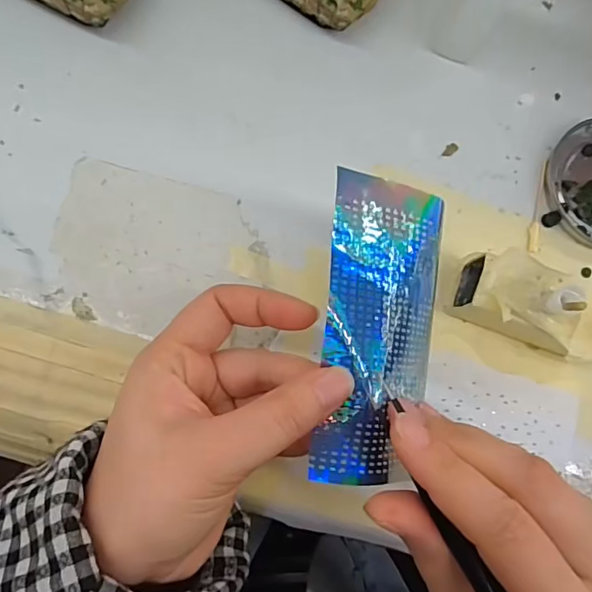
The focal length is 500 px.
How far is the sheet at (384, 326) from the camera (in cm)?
19.8
